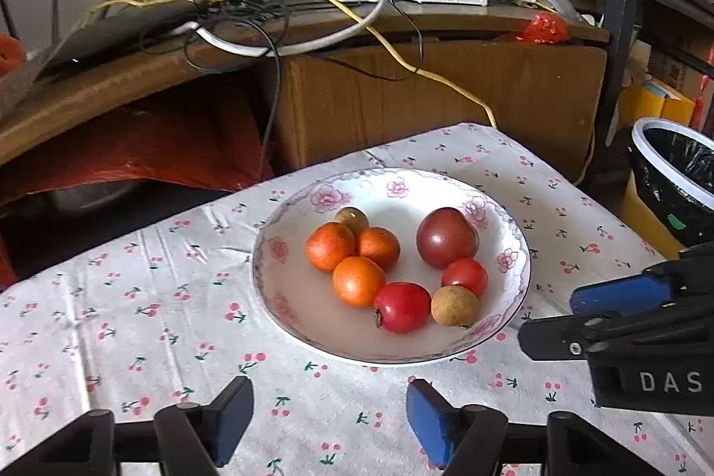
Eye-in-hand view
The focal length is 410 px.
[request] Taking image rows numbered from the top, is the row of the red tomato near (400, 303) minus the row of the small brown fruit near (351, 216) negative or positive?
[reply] positive
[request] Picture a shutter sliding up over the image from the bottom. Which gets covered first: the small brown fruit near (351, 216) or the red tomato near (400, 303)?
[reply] the red tomato
